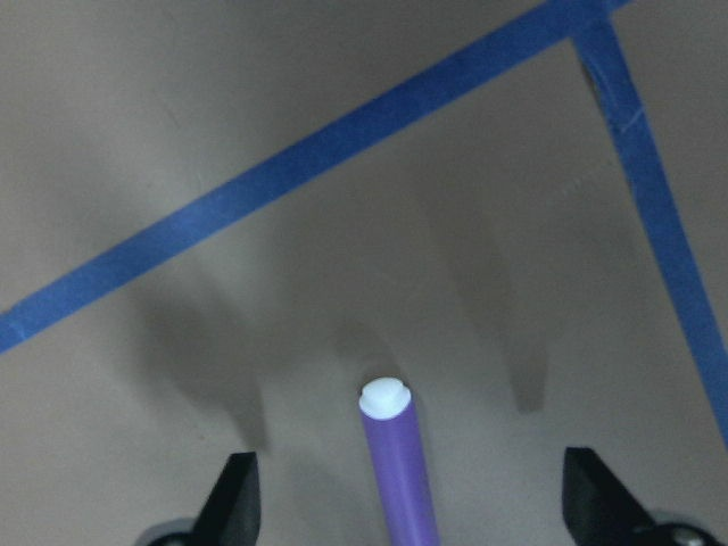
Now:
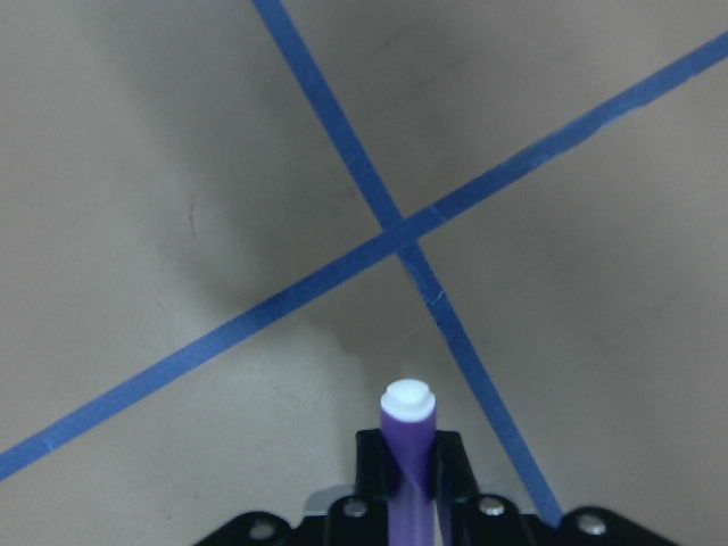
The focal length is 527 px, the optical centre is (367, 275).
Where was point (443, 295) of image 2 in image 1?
[641, 116]
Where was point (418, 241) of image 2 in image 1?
[610, 17]
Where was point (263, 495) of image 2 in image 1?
[333, 414]
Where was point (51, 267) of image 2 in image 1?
out of view
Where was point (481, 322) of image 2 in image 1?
[696, 167]
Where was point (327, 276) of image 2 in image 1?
[449, 76]
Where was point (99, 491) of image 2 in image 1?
[99, 399]
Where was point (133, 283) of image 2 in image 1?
[127, 77]
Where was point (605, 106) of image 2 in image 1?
out of view
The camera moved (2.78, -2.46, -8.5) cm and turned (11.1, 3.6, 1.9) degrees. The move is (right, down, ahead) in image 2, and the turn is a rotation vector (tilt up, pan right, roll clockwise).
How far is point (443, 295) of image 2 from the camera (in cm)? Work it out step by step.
Match in image 1: (641, 116)
Lens distortion: small
Corrected for the turn = (641, 116) rotated by (-11.1, -3.6, -1.9) degrees = (587, 218)
Shift in x = 587 - 443 = 144 px
Pixels from centre = 587 - 367 = 220 px
Depth = (focal length × move right - pixels from centre × move ahead) / shift = (527 × 2.78 - 220 × (-8.5)) / 144 = (1465.06 - (-1870)) / 144 = 3335.06 / 144 = 23.2 cm
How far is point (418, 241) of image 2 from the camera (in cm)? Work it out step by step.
Match in image 1: (610, 17)
Lens distortion: small
Corrected for the turn = (610, 17) rotated by (-11.1, -3.6, -1.9) degrees = (549, 132)
Shift in x = 549 - 418 = 131 px
Pixels from centre = 549 - 367 = 182 px
Depth = (focal length × move right - pixels from centre × move ahead) / shift = (527 × 2.78 - 182 × (-8.5)) / 131 = (1465.06 - (-1547)) / 131 = 3012.06 / 131 = 23.0 cm
